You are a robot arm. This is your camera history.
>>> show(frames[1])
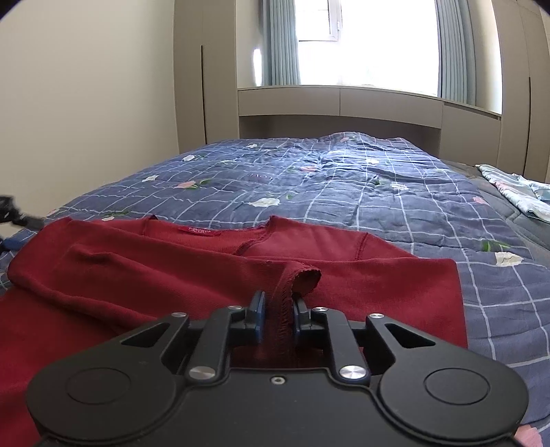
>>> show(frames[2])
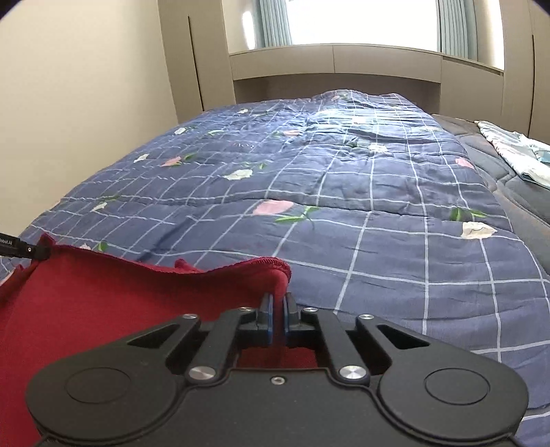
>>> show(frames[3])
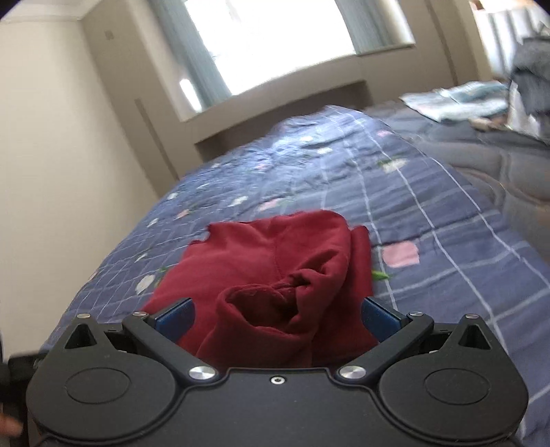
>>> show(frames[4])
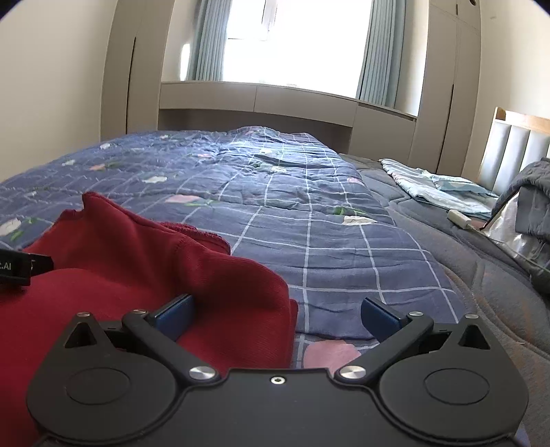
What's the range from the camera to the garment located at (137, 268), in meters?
0.153
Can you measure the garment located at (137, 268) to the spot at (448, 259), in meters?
0.424
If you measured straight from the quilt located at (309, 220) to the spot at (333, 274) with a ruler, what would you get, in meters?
0.115
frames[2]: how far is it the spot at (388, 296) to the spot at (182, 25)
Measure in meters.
2.078
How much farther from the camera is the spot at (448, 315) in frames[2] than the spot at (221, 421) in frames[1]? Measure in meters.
0.120
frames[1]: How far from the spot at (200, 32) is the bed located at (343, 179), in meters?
1.799
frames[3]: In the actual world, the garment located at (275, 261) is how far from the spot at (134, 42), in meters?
2.223
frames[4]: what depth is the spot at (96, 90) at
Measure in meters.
1.335
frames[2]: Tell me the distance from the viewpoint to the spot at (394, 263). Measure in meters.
0.213
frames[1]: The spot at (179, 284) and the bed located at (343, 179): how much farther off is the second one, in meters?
0.313
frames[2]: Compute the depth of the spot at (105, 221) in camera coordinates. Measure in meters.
0.355
